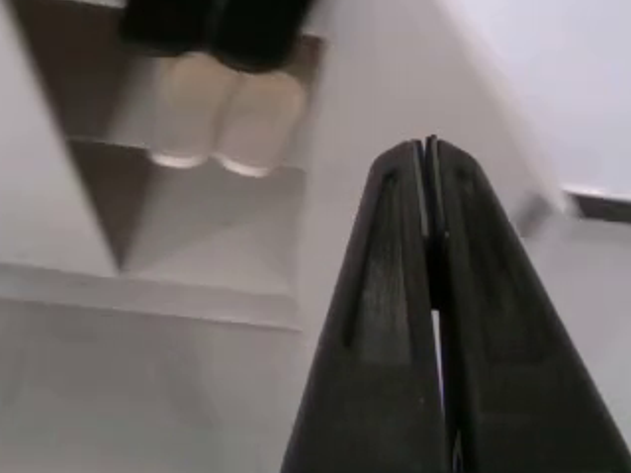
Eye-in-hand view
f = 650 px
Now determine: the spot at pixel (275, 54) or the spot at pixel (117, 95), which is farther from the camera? spot at pixel (117, 95)
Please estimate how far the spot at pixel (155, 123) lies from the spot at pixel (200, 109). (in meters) 0.053
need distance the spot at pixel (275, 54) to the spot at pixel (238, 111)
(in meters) 0.147
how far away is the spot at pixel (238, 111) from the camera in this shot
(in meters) 0.723
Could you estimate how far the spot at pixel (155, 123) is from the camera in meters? 0.730
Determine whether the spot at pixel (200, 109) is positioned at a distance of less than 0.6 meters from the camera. nope
